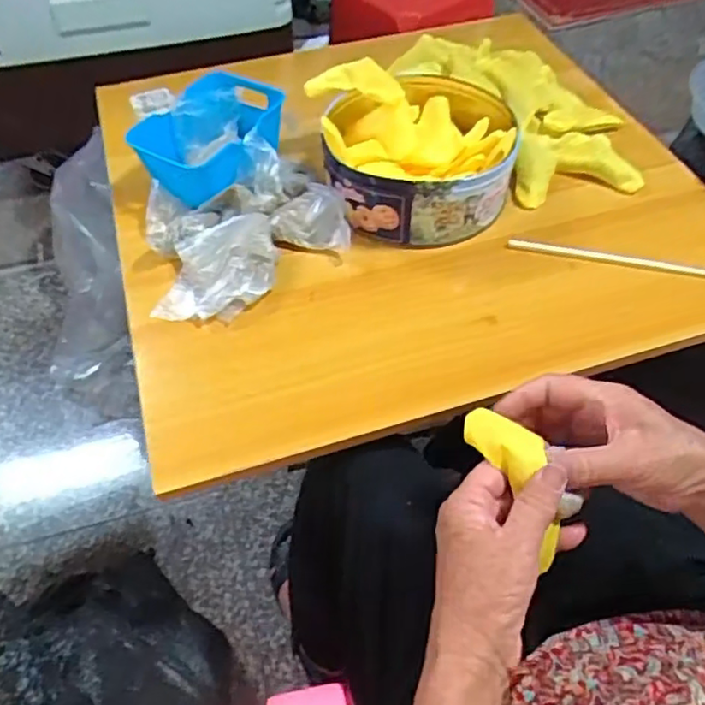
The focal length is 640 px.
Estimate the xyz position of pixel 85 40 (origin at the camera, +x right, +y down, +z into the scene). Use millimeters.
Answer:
(-510, -597, 1224)

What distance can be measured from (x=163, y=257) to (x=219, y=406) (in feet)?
0.588

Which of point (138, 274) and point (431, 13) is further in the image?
point (431, 13)

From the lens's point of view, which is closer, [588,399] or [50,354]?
[588,399]

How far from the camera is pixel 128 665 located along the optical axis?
0.631 meters

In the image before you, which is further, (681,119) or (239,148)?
(681,119)

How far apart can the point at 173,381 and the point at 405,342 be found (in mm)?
197

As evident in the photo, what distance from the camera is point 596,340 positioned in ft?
1.789

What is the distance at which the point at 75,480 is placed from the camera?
3.486 ft

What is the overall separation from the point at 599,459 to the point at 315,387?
0.755 ft

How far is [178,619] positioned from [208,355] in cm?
46.0

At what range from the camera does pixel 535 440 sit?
1.283 feet

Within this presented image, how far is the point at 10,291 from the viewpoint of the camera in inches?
52.05

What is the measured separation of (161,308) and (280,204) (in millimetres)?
155

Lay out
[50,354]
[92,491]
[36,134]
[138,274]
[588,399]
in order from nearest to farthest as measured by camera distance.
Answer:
[588,399]
[138,274]
[92,491]
[50,354]
[36,134]

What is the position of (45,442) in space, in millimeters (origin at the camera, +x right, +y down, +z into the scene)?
(-529, 156, 1102)

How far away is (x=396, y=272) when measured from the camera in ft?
1.964

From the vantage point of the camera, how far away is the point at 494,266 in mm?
601

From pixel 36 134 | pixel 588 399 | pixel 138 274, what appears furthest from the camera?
pixel 36 134

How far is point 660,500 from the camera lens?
0.391 metres

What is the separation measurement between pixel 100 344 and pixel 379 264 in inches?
30.21

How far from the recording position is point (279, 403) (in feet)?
1.691

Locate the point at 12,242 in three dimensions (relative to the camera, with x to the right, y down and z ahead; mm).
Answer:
(-735, -238, 1381)
